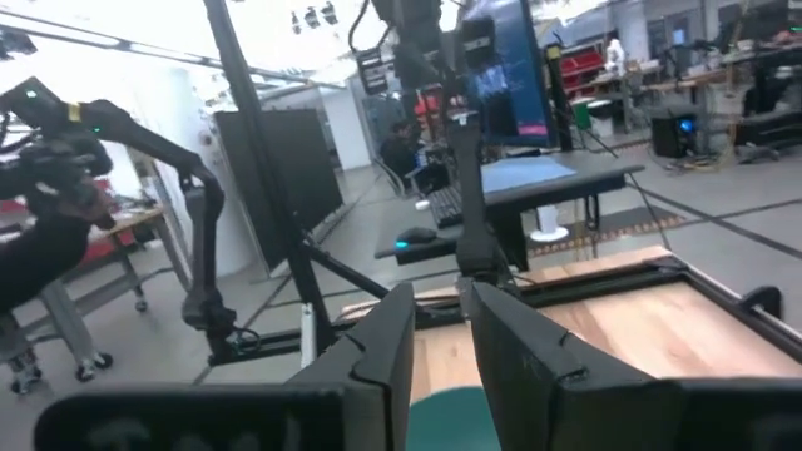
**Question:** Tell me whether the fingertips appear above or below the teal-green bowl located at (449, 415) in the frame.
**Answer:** above

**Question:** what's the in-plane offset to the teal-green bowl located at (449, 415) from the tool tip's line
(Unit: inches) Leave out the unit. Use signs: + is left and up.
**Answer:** (-1.3, -9.7)

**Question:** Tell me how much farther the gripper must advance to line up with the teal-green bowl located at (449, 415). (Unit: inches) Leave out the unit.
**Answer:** 8.0

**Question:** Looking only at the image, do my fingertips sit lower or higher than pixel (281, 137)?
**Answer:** lower

